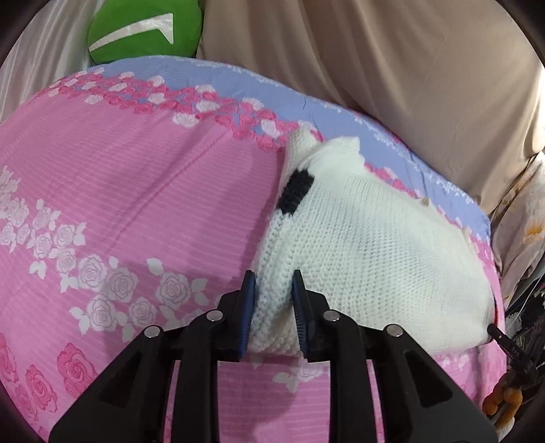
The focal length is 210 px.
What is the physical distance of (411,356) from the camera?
0.161 feet

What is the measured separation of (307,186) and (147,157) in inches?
6.19

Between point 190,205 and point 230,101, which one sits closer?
point 190,205

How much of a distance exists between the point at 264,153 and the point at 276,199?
0.08 m

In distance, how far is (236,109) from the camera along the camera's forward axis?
0.28 meters

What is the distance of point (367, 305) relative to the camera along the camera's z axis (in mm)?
133

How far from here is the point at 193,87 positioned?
0.28m

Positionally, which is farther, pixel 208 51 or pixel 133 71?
pixel 208 51

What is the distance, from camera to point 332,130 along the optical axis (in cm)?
35.6

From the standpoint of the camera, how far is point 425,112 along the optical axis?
1.300 ft

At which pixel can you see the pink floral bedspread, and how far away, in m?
[130, 191], 0.149 m

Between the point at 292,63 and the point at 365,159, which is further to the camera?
the point at 292,63

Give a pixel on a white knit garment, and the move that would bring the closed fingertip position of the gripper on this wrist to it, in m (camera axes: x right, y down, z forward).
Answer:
[367, 253], offset (0.078, -0.010, 0.027)

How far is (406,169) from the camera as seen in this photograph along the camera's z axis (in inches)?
16.02

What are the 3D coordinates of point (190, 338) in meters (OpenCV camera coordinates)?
(-0.029, 0.041, 0.062)

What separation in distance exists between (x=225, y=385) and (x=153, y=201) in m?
0.15

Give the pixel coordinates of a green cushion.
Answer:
[142, 31]

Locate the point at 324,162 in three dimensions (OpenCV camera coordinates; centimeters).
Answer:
(5.1, -5.9, 19.3)

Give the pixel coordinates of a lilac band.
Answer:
(211,71)

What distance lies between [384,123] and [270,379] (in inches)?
25.31

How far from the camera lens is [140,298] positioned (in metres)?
0.11
